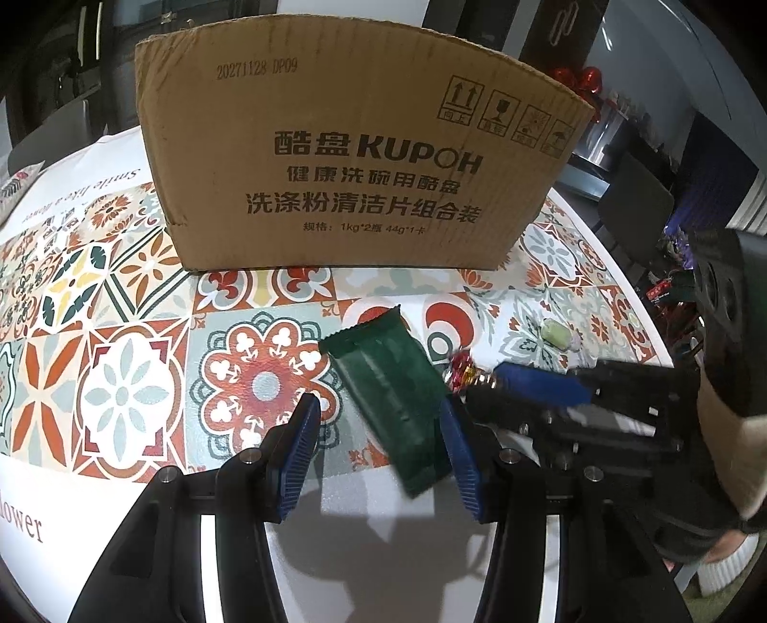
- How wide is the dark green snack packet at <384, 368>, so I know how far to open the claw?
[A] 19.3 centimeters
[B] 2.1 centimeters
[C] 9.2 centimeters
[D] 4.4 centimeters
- [D] 4.4 centimeters
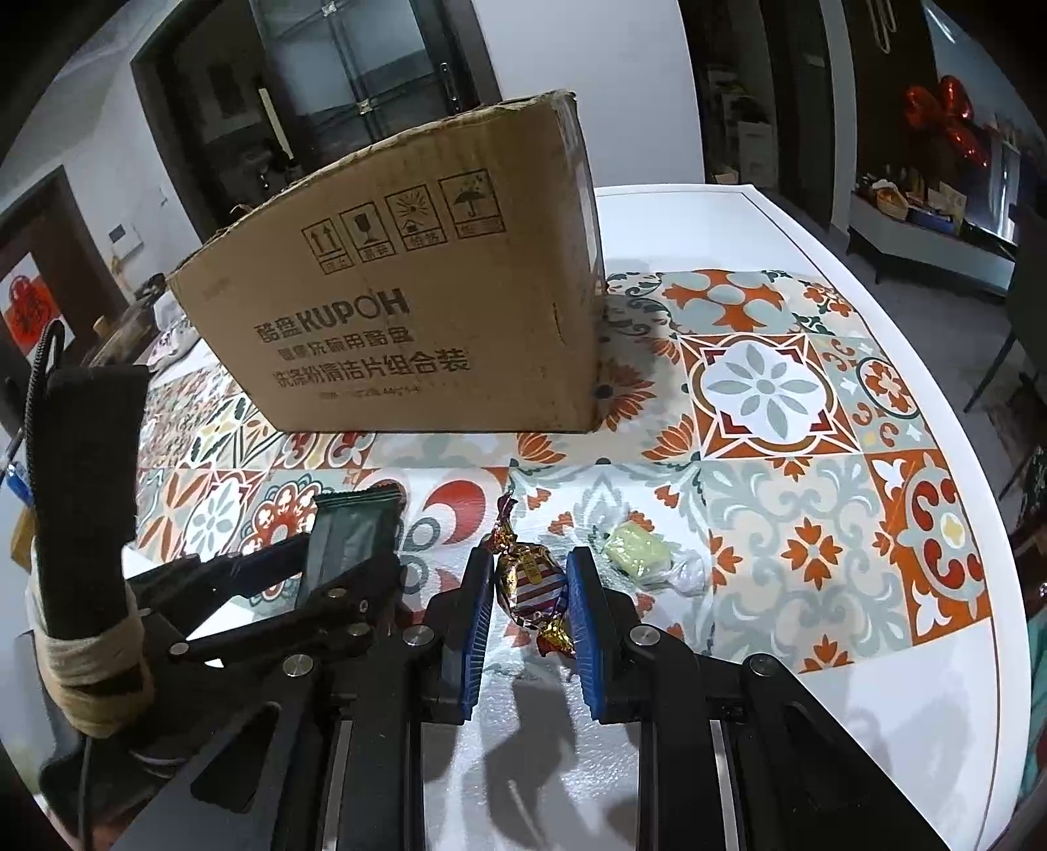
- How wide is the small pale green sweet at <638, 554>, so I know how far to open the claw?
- 1.8 centimeters
